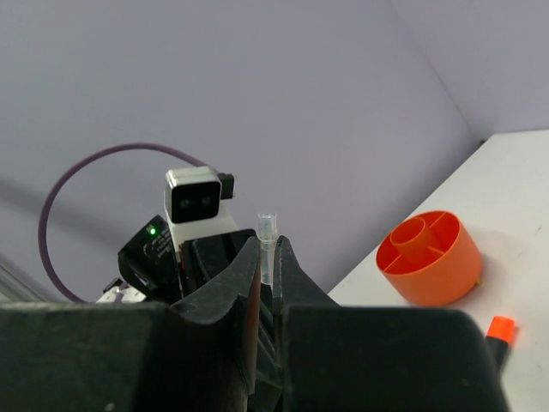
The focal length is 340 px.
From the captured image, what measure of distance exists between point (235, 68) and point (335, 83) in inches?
9.21

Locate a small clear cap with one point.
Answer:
(268, 225)

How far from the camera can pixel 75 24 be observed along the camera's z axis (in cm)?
63.9

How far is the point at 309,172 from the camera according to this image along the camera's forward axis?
79.0cm

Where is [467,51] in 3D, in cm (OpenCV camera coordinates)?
(40.1, -32.7, 71.8)

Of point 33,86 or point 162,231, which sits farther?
point 33,86

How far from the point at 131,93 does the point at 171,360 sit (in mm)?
744

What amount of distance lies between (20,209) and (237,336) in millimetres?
778

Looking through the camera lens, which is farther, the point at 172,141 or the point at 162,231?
the point at 172,141

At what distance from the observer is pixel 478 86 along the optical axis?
0.764 meters

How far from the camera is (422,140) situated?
85.5 cm

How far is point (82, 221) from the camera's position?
0.682m

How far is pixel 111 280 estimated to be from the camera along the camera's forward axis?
27.58 inches

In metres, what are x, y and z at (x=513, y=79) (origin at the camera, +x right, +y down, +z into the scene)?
(0.471, -0.252, 0.677)

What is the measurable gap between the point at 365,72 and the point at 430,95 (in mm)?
187

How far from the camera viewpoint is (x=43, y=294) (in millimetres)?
680

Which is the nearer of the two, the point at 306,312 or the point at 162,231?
the point at 306,312

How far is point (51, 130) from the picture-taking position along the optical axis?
65.0 centimetres
